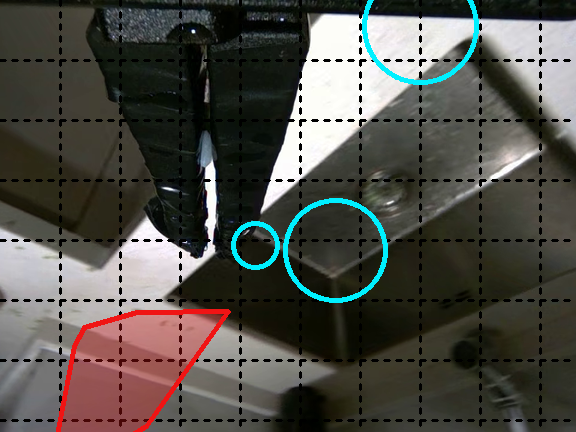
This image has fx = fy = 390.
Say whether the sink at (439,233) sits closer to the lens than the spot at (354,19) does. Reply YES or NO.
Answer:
NO
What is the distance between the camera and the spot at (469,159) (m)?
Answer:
Approximately 0.668 m
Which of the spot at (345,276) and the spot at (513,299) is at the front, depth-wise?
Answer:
The spot at (513,299)
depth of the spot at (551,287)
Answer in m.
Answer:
Approximately 0.581 m
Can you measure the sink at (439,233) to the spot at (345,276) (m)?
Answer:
Approximately 0.226 m
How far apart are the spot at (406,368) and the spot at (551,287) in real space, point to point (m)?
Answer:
Approximately 0.294 m
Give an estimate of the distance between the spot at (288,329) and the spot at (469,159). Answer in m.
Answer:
Approximately 0.428 m
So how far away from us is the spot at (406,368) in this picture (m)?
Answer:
Approximately 0.755 m
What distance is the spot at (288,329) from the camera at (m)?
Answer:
Approximately 0.726 m
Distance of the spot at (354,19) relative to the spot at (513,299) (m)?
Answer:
Approximately 0.494 m
